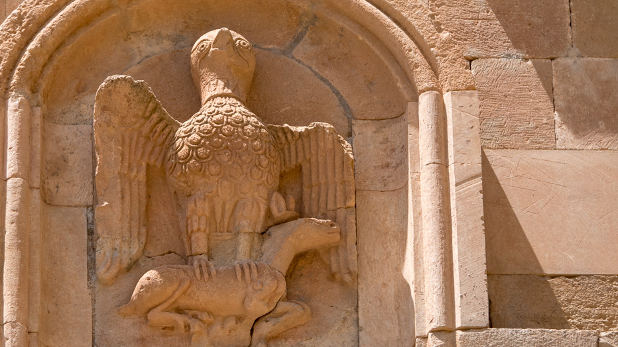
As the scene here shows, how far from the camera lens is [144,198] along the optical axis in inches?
436

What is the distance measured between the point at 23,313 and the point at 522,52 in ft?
9.59

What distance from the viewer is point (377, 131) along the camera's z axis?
11.6 m

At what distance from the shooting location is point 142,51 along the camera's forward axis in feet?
38.8

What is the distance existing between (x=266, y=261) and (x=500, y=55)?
180cm

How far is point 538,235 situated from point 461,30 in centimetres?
117

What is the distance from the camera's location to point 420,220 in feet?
36.1

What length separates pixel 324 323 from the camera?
36.0ft

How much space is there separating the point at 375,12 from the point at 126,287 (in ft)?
5.71

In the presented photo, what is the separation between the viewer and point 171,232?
1118 cm

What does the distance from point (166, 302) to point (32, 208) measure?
0.76m

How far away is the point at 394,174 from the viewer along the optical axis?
11.4m

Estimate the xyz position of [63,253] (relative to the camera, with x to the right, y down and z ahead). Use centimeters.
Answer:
(-109, 36, 1107)

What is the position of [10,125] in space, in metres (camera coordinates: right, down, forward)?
(-1.31, -0.21, 10.95)

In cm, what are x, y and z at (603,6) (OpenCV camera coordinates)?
(143, -81, 1212)

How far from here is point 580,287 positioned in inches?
444

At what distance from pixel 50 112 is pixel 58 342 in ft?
4.03

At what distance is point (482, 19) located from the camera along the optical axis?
39.4 ft
